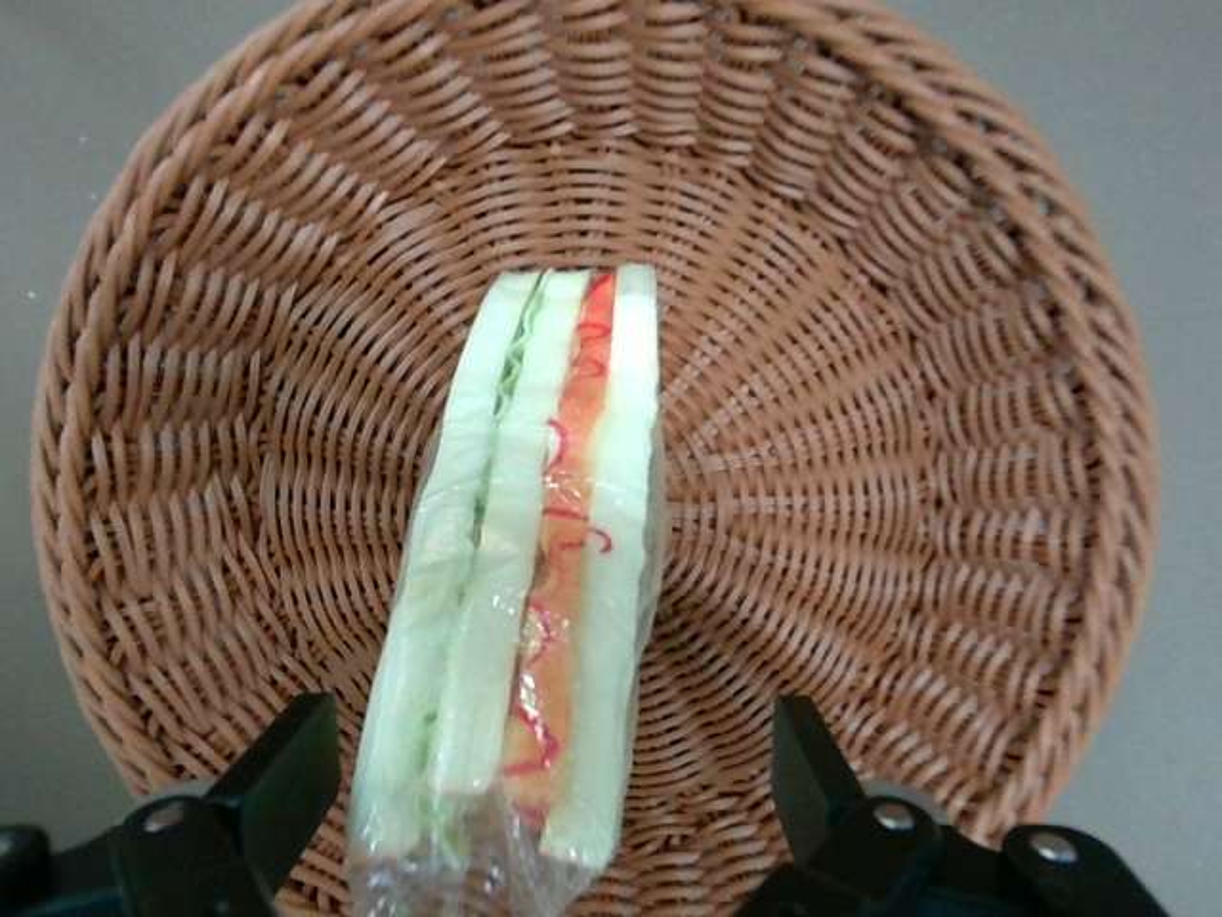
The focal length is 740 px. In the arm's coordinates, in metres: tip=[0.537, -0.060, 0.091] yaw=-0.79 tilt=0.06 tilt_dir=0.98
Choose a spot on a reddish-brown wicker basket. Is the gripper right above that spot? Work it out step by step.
Reddish-brown wicker basket: at (917, 383)
Where the gripper would land: (561, 705)
Gap right in the picture: about 0.104 m
Gap up in the picture: about 0.070 m
Picture right, in the arm's axes = (cos(yaw), sin(yaw)) = (cos(-0.79), sin(-0.79)) = (0.704, -0.710)
Picture up, in the arm's axes = (-sin(yaw), cos(yaw)) = (0.710, 0.704)
Move = gap right * picture right + gap up * picture up = 0.104 * (0.704, -0.710) + 0.070 * (0.710, 0.704) = (0.123, -0.025) m
Goal = tip + move = (0.537, -0.060) + (0.123, -0.025) = (0.660, -0.085) m
Length of the move = sqrt(0.123^2 + (-0.025)^2) = 0.126 m
Lined up (within 0.02 m)? 0.126 >= 0.02, so no
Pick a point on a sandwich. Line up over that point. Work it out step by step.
Sandwich: at (526, 574)
Where the gripper would land: (561, 705)
Gap right in the picture: about -0.006 m
Gap up in the picture: about 0.033 m
Picture right, in the arm's axes = (cos(yaw), sin(yaw)) = (cos(-0.79), sin(-0.79)) = (0.704, -0.710)
Picture up, in the arm's axes = (-sin(yaw), cos(yaw)) = (0.710, 0.704)
Move = gap right * picture right + gap up * picture up = -0.006 * (0.704, -0.710) + 0.033 * (0.710, 0.704) = (0.019, 0.027) m
Goal = tip + move = (0.537, -0.060) + (0.019, 0.027) = (0.556, -0.033) m
Length of the move = sqrt(0.019^2 + 0.027^2) = 0.033 m
Lined up before moving (within 0.02 m)? 0.033 >= 0.02, so no
